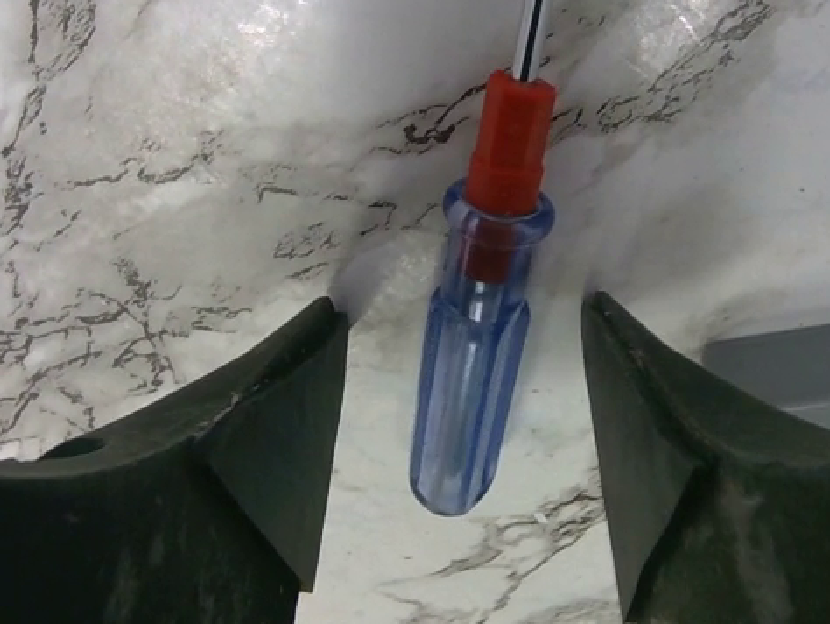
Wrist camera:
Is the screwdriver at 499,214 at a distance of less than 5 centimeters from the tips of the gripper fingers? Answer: Yes
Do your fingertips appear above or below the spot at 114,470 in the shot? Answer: Above
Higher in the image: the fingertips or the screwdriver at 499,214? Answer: The screwdriver at 499,214
